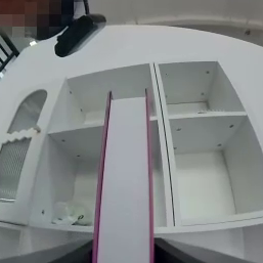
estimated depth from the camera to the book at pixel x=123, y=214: 85 millimetres
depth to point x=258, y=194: 356 millimetres
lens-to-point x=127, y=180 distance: 94 millimetres
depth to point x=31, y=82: 1293 millimetres
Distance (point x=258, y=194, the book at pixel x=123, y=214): 486 millimetres
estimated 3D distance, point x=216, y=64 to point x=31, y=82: 1441 millimetres
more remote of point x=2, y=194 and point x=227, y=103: point x=227, y=103
